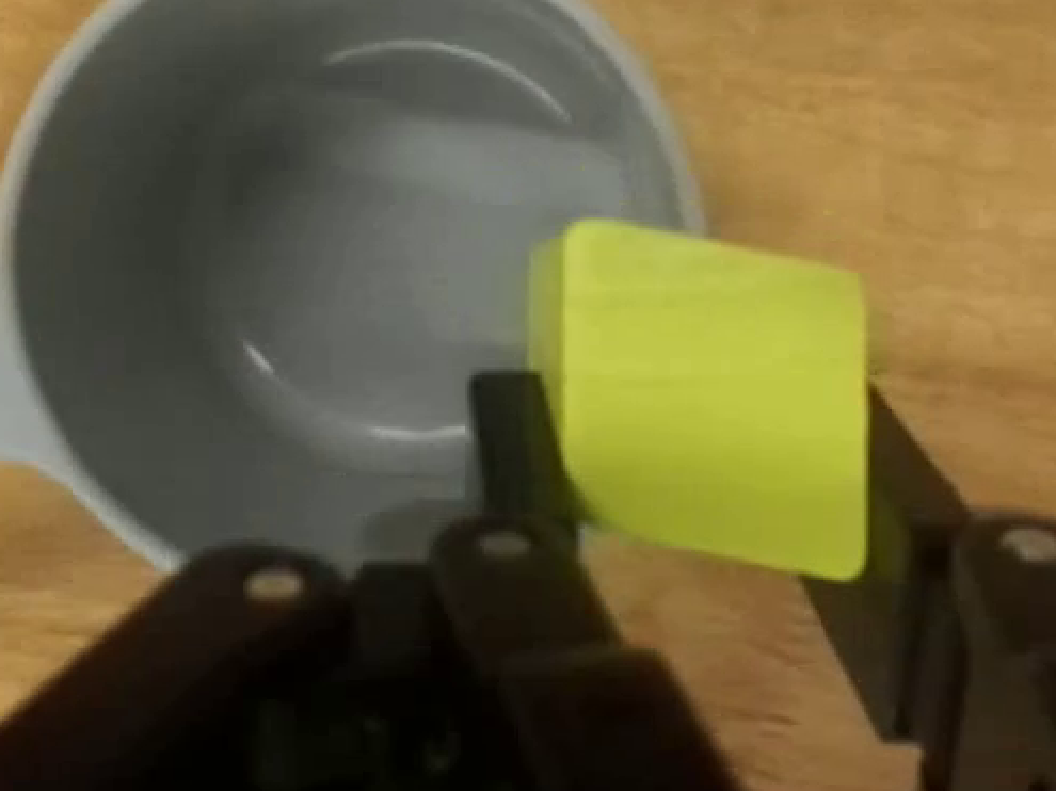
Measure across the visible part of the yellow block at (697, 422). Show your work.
Physical size ≈ 3.2 cm
Edges: (673, 546), (733, 245)
Size in pixels = √((733 − 673)² + (546 − 245)²) = 307 px
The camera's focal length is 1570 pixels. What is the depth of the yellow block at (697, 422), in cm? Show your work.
Depth = focal length × physical size / size in pixels = 1570 × 3.2 / 307 = 16.4 cm
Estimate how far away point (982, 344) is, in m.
0.23
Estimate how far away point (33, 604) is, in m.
0.26
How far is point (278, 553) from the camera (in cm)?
12.2
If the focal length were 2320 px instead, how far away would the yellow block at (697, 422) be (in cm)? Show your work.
Depth = focal length × physical size / size in pixels = 2320 × 3.2 / 307 = 24.2 cm
